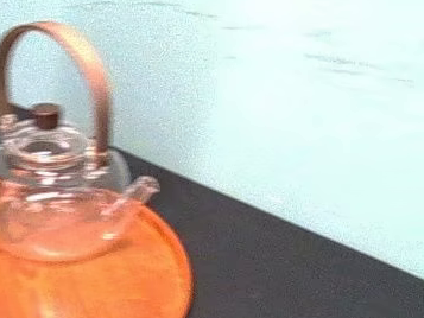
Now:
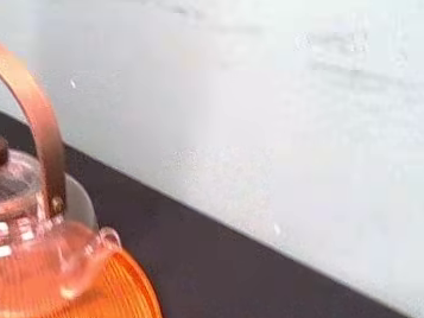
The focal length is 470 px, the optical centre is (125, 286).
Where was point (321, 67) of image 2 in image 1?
[314, 56]
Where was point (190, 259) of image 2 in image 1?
[203, 221]
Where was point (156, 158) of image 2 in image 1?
[169, 142]
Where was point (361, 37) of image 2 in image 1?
[346, 31]
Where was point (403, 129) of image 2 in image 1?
[381, 105]
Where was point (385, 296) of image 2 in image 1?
[369, 250]
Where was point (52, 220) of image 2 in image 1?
[99, 170]
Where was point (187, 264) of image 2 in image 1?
[200, 225]
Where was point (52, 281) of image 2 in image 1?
[94, 225]
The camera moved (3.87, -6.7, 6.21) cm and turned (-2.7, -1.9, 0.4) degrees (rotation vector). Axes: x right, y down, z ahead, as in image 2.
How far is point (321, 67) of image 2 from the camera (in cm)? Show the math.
Same point in image 1: (314, 56)
Lens distortion: small
Corrected for the turn = (314, 56) rotated by (2.7, 1.9, -0.4) degrees = (336, 23)
Shift in y = 23 - 67 = -44 px
Pixels from centre = 23 - 286 = -263 px
Depth = (focal length * move down - pixels from centre * move ahead) / shift = (470 * (-6.7) - (-263) * 6.21) / (-44) = (-3149 - (-1633.23)) / (-44) = -1515.77 / (-44) = 34.4 cm
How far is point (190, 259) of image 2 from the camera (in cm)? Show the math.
Same point in image 1: (203, 221)
Lens distortion: small
Corrected for the turn = (203, 221) rotated by (2.7, 1.9, -0.4) degrees = (219, 197)
Shift in y = 197 - 259 = -62 px
Pixels from centre = 197 - 286 = -89 px
Depth = (focal length * move down - pixels from centre * move ahead) / shift = (470 * (-6.7) - (-89) * 6.21) / (-62) = (-3149 - (-552.69)) / (-62) = -2596.31 / (-62) = 41.9 cm
